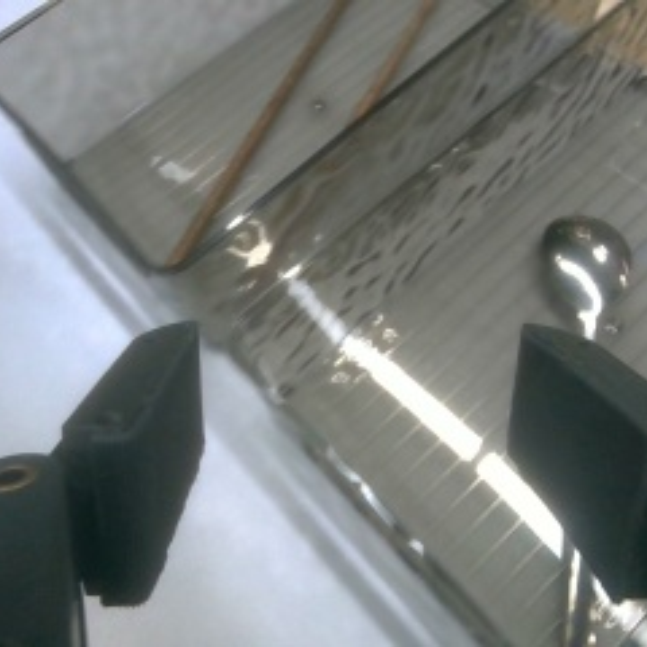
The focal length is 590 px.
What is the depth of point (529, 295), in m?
0.254
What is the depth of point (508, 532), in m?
0.218
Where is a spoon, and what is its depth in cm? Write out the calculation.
Location: (583, 243)
Edge pixels: (555, 220), (614, 300)
Apparent size = sqrt((614 - 555)^2 + (300 - 220)^2) = 99 px
True size: about 4.3 cm
Distance = focal length * true size / apparent size = 590 * 4.3 / 99 = 25.6 cm
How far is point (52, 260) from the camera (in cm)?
29.4
